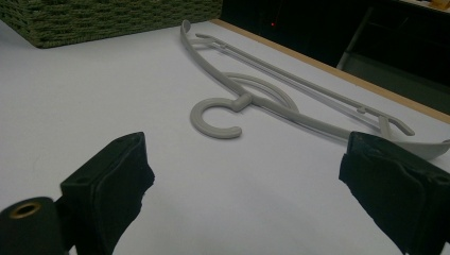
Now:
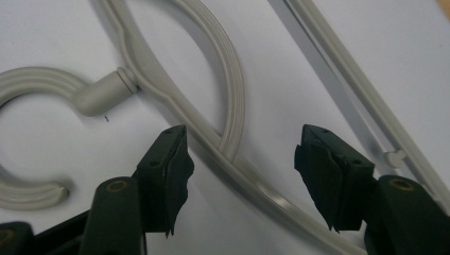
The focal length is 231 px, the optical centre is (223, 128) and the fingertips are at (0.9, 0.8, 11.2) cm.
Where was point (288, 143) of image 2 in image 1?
[316, 114]
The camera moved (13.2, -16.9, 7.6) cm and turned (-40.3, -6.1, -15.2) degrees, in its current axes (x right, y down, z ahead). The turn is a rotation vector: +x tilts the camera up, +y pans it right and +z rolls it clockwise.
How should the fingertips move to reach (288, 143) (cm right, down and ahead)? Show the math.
In image 1: (316, 114)
Lens distortion: small
Without the rotation = (316, 114) rotated by (40.3, 6.1, 15.2) degrees = (412, -52)
Shift in y = -52 - 143 = -195 px
Pixels from centre = -52 - 128 = -180 px
Depth = (focal length * move down - pixels from centre * move ahead) / shift = (231 * (-16.9) - (-180) * 7.6) / (-195) = (-3903.9 - (-1368)) / (-195) = -2535.9 / (-195) = 13.0 cm
Right of the camera = (x - centre x) * depth / focal length = (288 - 223) * 13.0 / 231 = 3.7 cm
Down from the camera = (y - centre y) * depth / focal length = (143 - 128) * 13.0 / 231 = 0.8 cm
Offset = (right, down, depth) - fingertips = (3.7, 0.8, 13.0) - (0.9, 0.8, 11.2) = (2.8, 0.0, 1.8) cm
Between the fingers? no
